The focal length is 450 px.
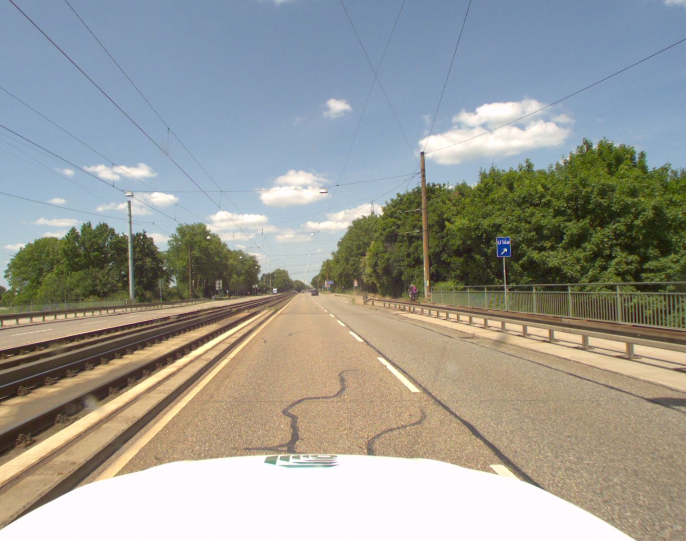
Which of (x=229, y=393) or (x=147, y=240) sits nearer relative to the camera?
(x=229, y=393)

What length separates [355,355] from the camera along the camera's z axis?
32.1 feet

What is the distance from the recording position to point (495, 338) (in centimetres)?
1259

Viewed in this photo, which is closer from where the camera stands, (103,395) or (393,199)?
(103,395)

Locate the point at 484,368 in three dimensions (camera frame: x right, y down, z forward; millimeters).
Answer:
(2481, 1759, 8310)

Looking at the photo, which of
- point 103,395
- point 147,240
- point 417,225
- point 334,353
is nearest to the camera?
point 103,395

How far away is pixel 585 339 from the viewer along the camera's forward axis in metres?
11.5

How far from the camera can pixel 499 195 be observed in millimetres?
26029

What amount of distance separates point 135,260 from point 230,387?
60670 millimetres

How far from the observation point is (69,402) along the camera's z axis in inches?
203

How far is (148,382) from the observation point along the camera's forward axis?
6.44 meters

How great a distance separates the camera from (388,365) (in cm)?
860

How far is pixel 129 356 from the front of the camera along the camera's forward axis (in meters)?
10.0

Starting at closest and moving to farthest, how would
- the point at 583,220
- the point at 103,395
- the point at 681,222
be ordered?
1. the point at 103,395
2. the point at 583,220
3. the point at 681,222

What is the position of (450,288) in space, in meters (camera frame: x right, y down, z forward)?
(7.87, 1.37, 34.93)

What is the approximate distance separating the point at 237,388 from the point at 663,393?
5.92 m

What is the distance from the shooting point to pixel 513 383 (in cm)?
705

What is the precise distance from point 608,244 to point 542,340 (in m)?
11.6

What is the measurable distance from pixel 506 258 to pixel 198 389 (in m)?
20.4

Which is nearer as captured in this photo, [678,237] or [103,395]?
[103,395]

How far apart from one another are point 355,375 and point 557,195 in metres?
18.2

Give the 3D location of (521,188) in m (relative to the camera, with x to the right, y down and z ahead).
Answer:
(9.34, -4.29, 25.30)

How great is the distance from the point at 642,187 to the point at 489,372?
669 inches
